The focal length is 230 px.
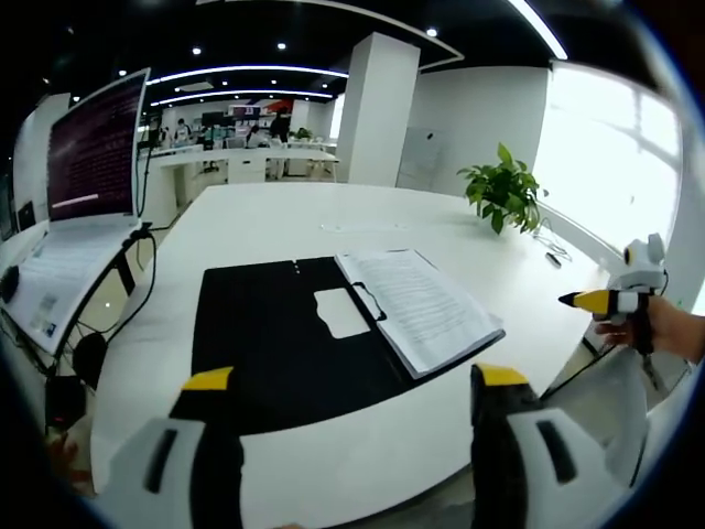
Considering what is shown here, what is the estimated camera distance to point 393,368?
0.28m

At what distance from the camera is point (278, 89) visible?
4988 millimetres

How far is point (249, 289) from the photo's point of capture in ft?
1.21

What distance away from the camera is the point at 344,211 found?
0.78 meters

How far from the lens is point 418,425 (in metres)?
0.21

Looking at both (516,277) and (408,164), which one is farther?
(408,164)

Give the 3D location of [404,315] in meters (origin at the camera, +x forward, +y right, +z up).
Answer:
(0.356, 0.079, -0.081)

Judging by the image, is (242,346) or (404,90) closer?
(242,346)

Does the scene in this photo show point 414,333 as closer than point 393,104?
Yes

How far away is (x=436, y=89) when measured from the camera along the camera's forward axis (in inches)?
112.56

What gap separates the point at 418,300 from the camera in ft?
1.29

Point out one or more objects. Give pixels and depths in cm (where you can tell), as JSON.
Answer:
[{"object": "bright window", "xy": [617, 155]}, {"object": "white pillar", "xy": [376, 110], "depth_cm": 246.7}]

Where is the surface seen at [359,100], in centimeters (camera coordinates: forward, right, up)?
(237.1, 5.7, 203.7)

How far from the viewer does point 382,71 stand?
216.4 centimetres

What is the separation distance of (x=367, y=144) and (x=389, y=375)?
2955mm

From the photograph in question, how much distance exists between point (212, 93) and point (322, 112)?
11.453 feet

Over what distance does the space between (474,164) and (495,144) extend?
1.385 feet

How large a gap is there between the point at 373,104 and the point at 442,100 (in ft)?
4.38
